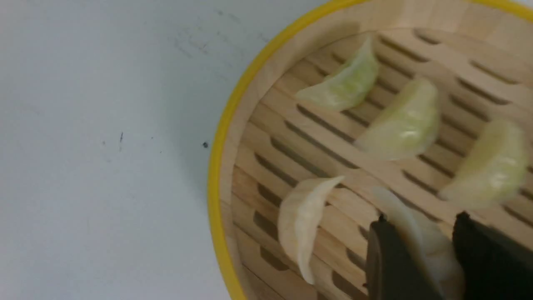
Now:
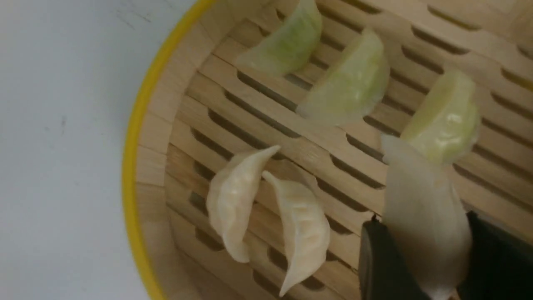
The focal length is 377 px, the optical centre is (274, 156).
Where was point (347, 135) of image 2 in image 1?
[403, 170]
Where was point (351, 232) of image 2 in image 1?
hidden
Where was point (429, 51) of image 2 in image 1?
[474, 100]
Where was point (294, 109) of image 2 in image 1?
[352, 142]
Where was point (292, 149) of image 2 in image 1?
[351, 179]
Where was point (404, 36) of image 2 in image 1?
[450, 85]
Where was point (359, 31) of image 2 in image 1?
[410, 77]
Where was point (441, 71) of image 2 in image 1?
[487, 119]
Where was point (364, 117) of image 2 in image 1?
[418, 155]
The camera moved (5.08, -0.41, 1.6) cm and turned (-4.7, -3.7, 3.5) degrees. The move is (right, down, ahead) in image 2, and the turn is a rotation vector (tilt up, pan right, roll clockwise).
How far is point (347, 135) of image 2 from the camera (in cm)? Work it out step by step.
Match in image 1: (403, 170)
Lens distortion: small
With the camera's turn undone = (403, 170) rotated by (4.7, 3.7, -3.5) degrees = (431, 130)
Disparity in x = 431 - 347 = 84 px
Pixels from centre = 431 - 274 = 157 px
Depth = (focal length * move right - pixels from centre * move ahead) / disparity = (377 * 5.08 - 157 * 1.6) / 84 = (1915.16 - 251.2) / 84 = 1663.96 / 84 = 19.8 cm
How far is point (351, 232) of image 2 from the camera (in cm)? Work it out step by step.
Match in image 1: hidden, so can't triangulate
Depth: about 19.1 cm
